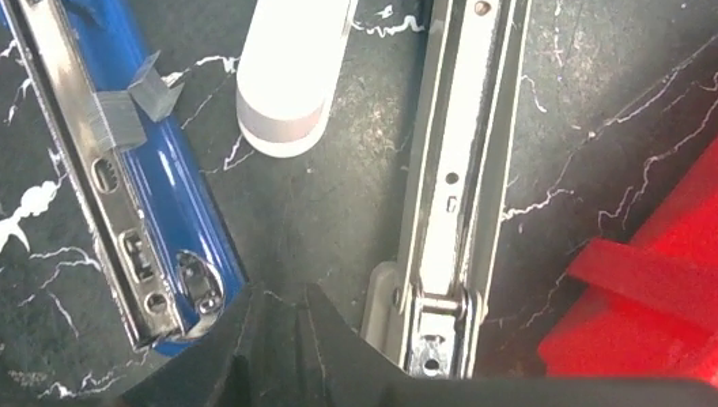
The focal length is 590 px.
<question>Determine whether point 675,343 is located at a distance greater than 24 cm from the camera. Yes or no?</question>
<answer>no</answer>
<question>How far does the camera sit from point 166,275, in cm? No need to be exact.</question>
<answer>roughly 16 cm</answer>
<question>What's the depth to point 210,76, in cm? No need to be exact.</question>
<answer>roughly 18 cm</answer>
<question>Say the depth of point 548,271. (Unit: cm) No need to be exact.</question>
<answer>roughly 20 cm</answer>
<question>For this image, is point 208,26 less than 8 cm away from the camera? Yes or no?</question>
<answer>no</answer>
